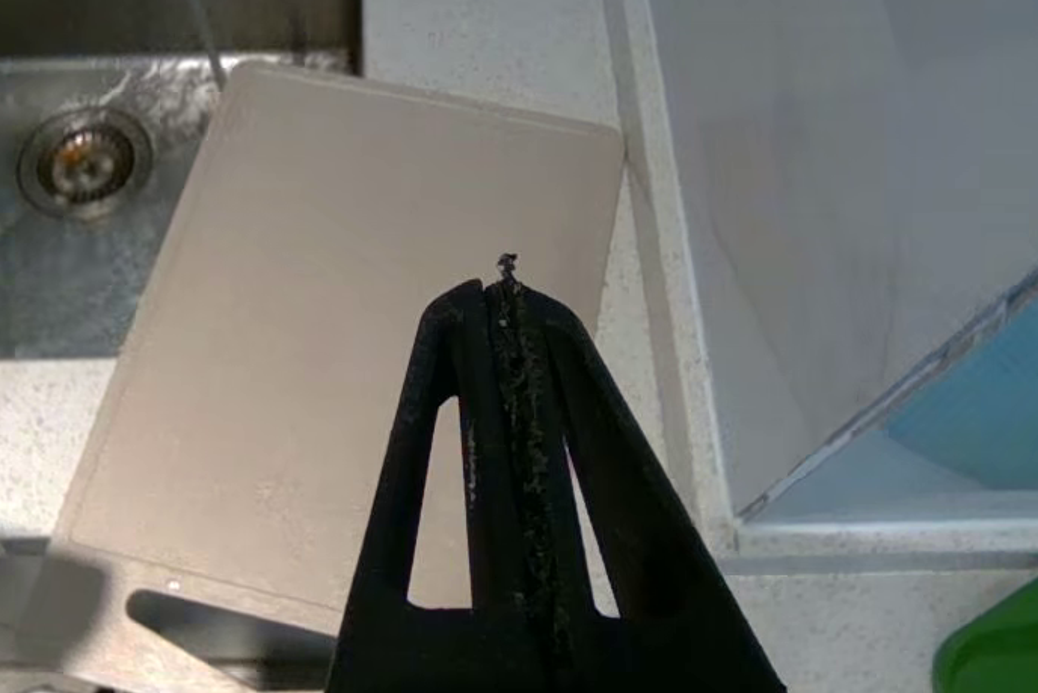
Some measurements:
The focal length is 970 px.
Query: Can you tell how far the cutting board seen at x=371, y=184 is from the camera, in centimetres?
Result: Estimated at 59.2 centimetres.
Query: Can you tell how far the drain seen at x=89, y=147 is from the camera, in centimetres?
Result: Estimated at 84.6 centimetres.
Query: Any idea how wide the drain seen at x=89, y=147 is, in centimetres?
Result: Just about 11.6 centimetres.
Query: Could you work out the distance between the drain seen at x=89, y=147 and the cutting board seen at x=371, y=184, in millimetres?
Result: approx 368 millimetres
